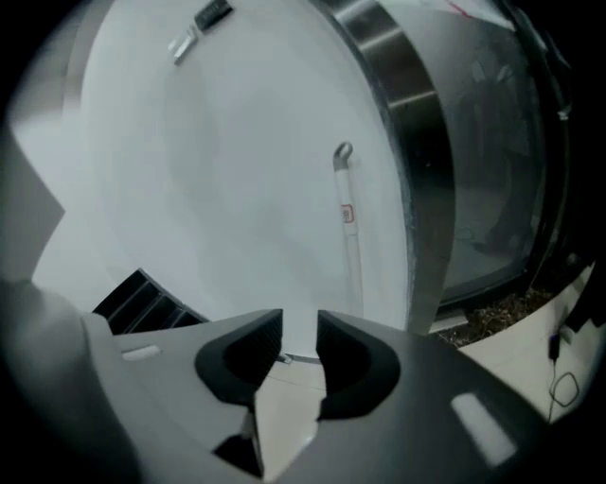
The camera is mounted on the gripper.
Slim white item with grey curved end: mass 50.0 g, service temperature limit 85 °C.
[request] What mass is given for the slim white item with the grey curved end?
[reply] Its mass is given as 50.0 g.
[request] How much farther from the camera is the spot at (x=284, y=264) than the point located at (x=350, y=233) (millimetres)? Tell me briefly.
[reply] By about 83mm.
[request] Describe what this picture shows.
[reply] A wide-angle view over a gripper shows a white surface with a slim white item and a small black and silver item on it, next to a shiny metal band and a dark glassy panel.
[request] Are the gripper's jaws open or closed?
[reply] Partly open
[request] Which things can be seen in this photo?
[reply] A black and grey gripper, a white surface, a white stick-like item with a grey curved end, a small black and silver item, a black slotted object, a metal band beside a dark glassy panel, and a thin black cable.
